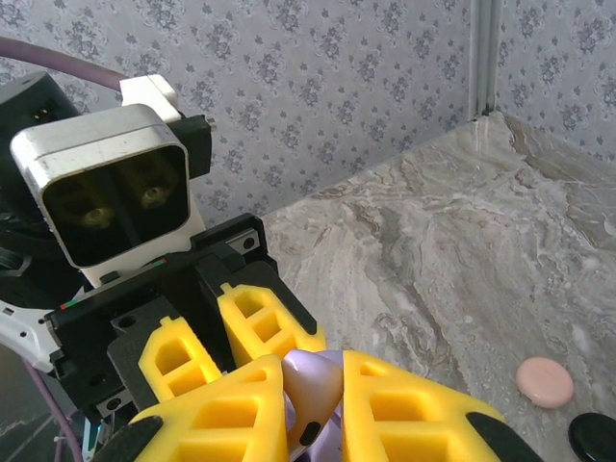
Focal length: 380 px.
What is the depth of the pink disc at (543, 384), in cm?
38.8
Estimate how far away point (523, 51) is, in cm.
66.3
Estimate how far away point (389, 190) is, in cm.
67.2
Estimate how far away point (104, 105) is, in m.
0.56
